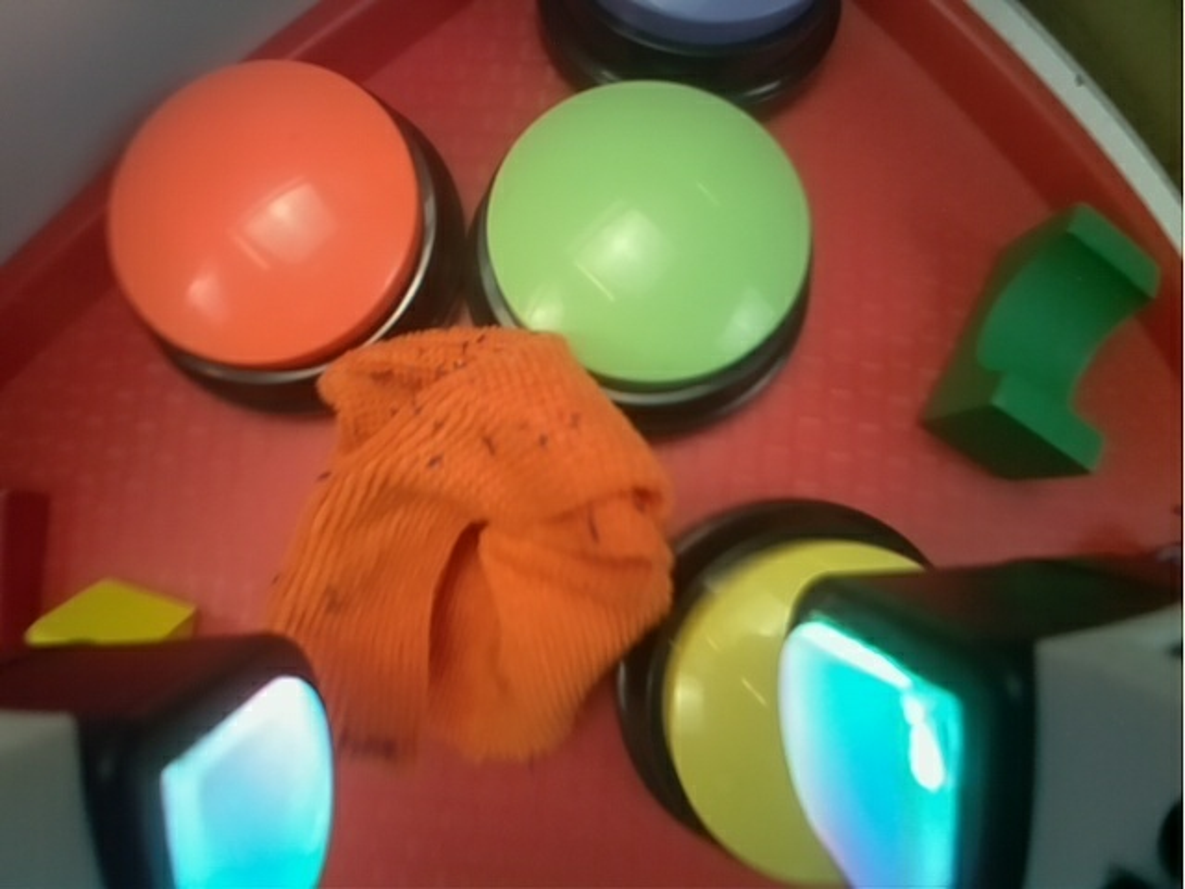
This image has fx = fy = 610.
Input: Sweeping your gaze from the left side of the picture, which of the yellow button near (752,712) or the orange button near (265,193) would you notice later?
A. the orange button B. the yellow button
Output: B.
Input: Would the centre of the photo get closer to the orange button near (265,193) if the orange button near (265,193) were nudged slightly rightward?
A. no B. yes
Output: B.
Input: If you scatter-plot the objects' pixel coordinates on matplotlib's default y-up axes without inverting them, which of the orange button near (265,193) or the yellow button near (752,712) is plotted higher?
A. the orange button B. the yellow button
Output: B.
